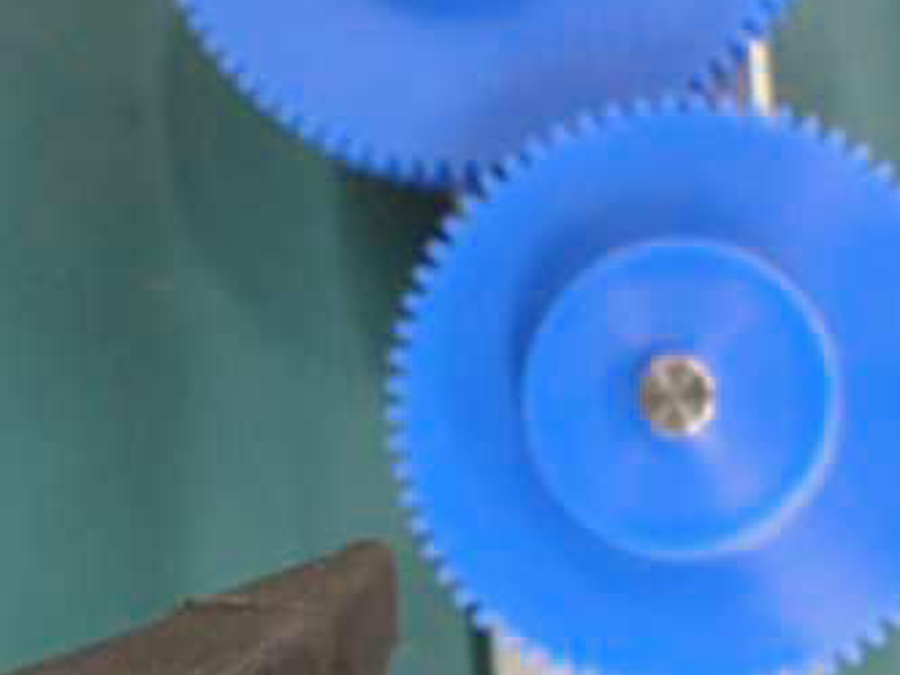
Q: How wide is the grey metal shaft where the fingers would close on it? Use millimeters. Roughly is fine. Tell me briefly.
A: I'd say 12 mm.
